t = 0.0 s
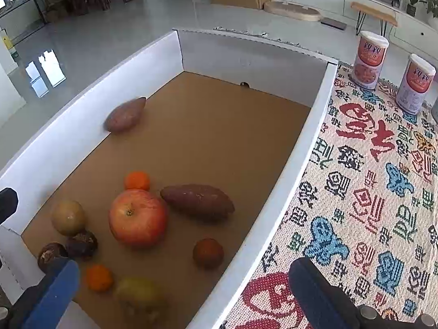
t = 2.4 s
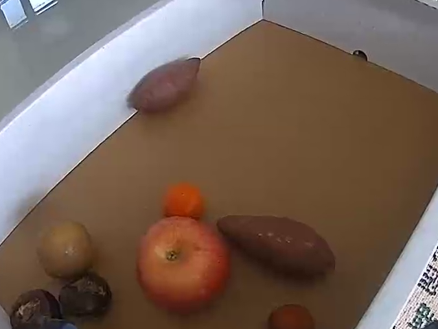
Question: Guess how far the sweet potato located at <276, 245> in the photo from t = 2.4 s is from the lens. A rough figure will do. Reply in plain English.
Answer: The sweet potato located at <276, 245> in the photo from t = 2.4 s sits 27 cm from the camera.

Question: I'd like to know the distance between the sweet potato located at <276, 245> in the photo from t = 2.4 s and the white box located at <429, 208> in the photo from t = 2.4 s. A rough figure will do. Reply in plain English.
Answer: The actual distance between the sweet potato located at <276, 245> in the photo from t = 2.4 s and the white box located at <429, 208> in the photo from t = 2.4 s is close to 11 cm.

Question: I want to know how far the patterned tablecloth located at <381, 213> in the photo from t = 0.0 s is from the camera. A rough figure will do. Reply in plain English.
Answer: The depth at the patterned tablecloth located at <381, 213> in the photo from t = 0.0 s is 25 cm.

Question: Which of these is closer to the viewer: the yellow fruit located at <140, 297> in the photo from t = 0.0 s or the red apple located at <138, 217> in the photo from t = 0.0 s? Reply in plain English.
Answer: The nearer to the camera, of the yellow fruit located at <140, 297> in the photo from t = 0.0 s and the red apple located at <138, 217> in the photo from t = 0.0 s, is the yellow fruit.

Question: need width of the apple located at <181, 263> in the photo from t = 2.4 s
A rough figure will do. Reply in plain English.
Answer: To fit around the apple located at <181, 263> in the photo from t = 2.4 s, the fingers should spread 6 cm.

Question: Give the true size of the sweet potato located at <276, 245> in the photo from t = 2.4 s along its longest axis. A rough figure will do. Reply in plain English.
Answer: The span of the sweet potato located at <276, 245> in the photo from t = 2.4 s along its longest direction is 9 cm.

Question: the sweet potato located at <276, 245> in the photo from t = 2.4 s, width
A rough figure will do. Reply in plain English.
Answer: The sweet potato located at <276, 245> in the photo from t = 2.4 s measures 4 cm across.

